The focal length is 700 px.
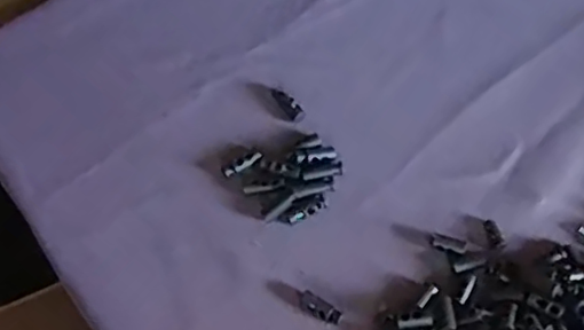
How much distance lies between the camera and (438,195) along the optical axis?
0.41 m

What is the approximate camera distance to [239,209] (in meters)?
0.41

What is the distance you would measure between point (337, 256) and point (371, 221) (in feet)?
0.10

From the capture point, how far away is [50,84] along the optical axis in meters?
0.44

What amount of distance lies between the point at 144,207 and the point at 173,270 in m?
0.04

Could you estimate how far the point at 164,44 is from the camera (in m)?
0.46

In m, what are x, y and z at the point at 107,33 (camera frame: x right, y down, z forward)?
(-0.122, -0.086, 0.459)

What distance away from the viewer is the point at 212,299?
38.2 cm

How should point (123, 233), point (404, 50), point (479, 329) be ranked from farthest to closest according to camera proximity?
1. point (404, 50)
2. point (123, 233)
3. point (479, 329)

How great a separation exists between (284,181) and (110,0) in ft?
0.58

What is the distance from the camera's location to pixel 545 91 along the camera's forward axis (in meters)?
0.43

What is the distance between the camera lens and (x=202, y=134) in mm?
427

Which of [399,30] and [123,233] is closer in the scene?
[123,233]

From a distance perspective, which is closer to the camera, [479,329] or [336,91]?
[479,329]

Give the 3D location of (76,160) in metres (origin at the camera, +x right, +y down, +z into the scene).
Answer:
(-0.131, -0.002, 0.421)

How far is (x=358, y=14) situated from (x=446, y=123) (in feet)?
0.32

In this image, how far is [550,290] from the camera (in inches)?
14.08

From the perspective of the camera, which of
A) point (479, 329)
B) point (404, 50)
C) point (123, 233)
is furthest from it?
point (404, 50)

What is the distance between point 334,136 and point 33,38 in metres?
0.21

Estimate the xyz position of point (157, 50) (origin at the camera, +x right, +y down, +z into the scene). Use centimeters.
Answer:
(-8.8, -7.4, 45.4)

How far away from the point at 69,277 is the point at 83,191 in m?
0.05

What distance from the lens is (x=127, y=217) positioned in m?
0.41

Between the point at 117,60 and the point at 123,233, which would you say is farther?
the point at 117,60
